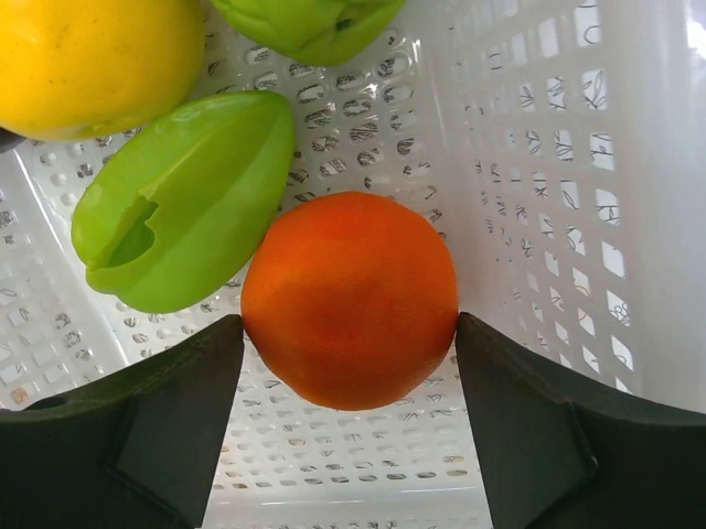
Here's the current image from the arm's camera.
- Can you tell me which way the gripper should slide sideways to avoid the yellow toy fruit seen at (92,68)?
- right
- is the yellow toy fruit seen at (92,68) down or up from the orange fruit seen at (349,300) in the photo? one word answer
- up
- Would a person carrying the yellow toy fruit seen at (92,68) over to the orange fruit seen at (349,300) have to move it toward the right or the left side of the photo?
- right
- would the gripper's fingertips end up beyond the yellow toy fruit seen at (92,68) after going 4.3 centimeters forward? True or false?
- true
